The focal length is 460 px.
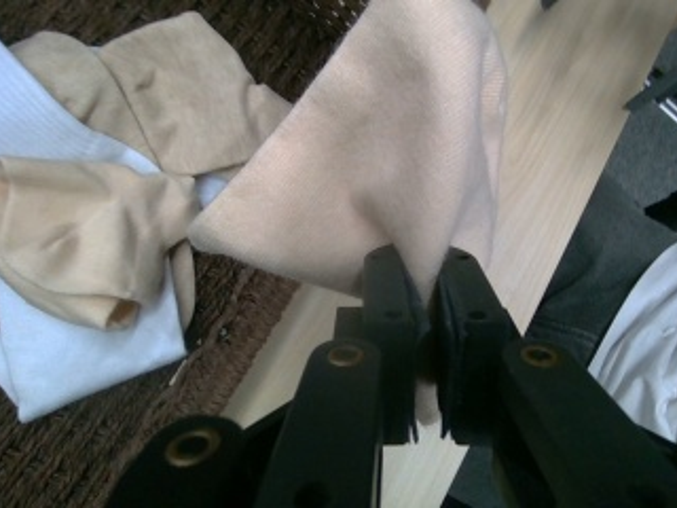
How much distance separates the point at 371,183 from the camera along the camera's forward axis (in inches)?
4.07

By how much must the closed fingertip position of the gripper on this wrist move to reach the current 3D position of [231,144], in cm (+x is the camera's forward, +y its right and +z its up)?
(13.9, -7.5, 6.6)

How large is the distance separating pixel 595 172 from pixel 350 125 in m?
0.325

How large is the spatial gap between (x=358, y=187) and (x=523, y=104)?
0.938 ft

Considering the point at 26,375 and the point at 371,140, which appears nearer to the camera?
the point at 371,140

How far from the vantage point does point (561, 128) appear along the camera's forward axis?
0.346 meters

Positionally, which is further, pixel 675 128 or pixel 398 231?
pixel 675 128

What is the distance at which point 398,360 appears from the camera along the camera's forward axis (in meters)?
0.079

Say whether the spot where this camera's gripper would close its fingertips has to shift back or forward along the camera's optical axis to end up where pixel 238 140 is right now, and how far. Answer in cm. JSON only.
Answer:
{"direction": "forward", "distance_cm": 13.9}

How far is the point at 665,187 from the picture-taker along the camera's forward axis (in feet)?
3.858

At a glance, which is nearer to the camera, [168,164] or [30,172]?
[30,172]

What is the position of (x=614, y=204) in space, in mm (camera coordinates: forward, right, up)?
(428, 270, 49)

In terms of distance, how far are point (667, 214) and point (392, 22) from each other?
2.017 ft

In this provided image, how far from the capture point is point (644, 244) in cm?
42.5

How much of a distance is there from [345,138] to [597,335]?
400 millimetres

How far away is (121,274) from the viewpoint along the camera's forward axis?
0.214 metres

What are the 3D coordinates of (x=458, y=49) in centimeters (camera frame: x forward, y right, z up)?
(8.9, 2.4, 4.1)

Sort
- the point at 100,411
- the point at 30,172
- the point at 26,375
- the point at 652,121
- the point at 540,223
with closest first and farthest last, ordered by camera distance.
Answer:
the point at 30,172
the point at 26,375
the point at 100,411
the point at 540,223
the point at 652,121

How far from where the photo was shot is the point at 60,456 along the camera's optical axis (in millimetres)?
243

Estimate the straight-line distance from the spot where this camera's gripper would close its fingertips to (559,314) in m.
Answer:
0.371

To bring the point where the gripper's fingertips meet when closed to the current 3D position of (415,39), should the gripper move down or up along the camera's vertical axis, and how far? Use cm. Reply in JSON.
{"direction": "up", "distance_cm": 5.0}

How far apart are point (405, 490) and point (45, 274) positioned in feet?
0.784

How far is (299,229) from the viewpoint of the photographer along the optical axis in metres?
0.109

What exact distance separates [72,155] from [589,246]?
0.411 metres

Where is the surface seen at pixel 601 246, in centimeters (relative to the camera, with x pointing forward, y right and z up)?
(41.7, 25.0, 0.7)

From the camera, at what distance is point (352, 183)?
4.17 inches

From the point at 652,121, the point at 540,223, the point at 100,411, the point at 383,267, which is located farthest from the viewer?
the point at 652,121
